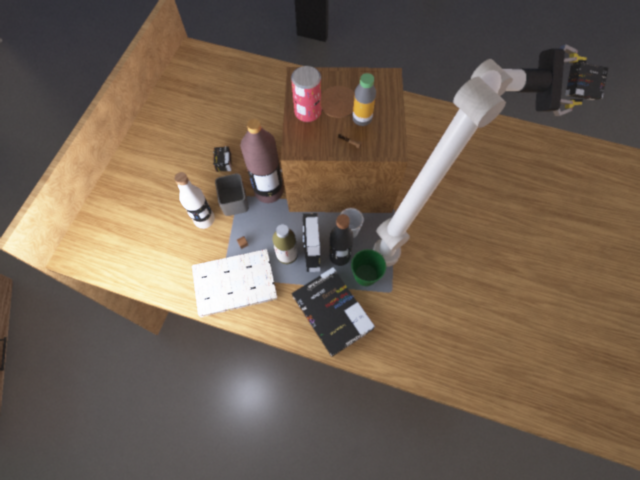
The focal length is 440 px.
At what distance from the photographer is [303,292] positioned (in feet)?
3.825

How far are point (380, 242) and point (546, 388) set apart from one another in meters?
0.547

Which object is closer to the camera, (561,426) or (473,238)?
(561,426)

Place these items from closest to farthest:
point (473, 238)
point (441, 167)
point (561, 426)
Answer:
point (441, 167) < point (561, 426) < point (473, 238)

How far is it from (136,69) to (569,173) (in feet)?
4.462

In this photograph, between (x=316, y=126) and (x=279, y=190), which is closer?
(x=316, y=126)

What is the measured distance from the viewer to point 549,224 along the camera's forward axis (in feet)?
4.148

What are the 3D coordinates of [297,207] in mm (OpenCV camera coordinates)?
(-64, -93, 1261)

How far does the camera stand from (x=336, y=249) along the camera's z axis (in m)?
1.115

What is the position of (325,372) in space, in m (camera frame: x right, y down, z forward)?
(0.025, 0.599, 1.993)

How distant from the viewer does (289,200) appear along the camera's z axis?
1223 millimetres

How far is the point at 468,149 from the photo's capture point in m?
1.367

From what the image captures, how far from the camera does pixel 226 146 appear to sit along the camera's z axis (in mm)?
1380

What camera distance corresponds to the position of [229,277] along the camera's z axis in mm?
1190

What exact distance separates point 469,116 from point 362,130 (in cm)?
36.4

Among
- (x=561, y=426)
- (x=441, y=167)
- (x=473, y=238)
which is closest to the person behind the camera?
(x=441, y=167)

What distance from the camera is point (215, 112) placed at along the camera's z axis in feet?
4.701

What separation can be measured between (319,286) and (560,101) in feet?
2.337

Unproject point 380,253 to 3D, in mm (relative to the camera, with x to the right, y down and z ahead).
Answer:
(164, 37, 1195)

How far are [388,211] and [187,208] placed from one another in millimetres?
558

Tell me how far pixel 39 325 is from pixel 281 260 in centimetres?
155.1

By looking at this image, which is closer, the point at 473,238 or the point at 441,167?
the point at 441,167

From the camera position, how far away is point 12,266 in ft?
7.244
